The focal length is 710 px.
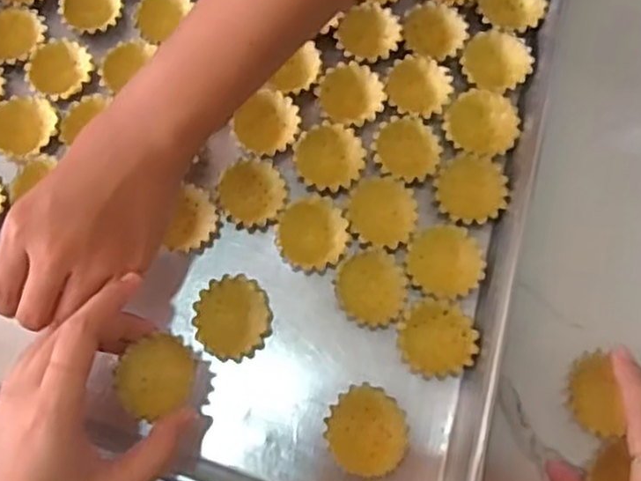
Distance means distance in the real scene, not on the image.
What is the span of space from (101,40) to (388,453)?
314 millimetres

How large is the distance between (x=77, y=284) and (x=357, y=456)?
7.10 inches

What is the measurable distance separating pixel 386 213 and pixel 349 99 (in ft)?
0.265

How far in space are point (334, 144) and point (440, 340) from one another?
13.5 centimetres

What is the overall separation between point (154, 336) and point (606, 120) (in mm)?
336

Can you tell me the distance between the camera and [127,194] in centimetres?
34.7

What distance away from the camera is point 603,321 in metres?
0.461

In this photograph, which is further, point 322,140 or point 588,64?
point 588,64

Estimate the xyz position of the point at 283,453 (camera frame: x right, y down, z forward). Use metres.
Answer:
(-0.023, 0.119, 0.432)

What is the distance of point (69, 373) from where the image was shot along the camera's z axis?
31.7cm

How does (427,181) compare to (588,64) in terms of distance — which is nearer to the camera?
(427,181)

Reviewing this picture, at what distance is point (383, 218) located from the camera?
1.484 feet

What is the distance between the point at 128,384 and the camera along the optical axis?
382mm

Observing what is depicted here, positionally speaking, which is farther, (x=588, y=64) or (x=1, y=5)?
(x=588, y=64)

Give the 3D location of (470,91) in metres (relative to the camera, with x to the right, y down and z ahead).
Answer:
(0.097, -0.099, 0.462)

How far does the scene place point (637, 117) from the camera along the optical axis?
498 mm

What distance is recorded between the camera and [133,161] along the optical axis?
34.3 cm

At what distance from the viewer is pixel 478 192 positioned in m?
0.448

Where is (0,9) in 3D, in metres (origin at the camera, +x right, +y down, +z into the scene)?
(-0.224, -0.161, 0.455)

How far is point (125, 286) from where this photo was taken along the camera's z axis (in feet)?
1.142

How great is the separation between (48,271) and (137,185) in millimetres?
61
